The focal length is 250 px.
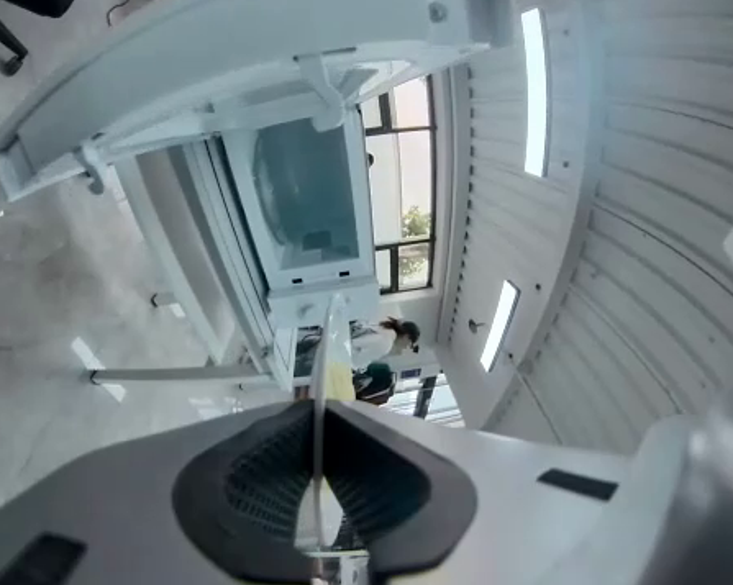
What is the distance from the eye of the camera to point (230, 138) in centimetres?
30.3

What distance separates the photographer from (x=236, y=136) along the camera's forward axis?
30.9 cm

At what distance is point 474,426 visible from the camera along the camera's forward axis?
3.444 meters

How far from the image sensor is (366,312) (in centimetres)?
51.1
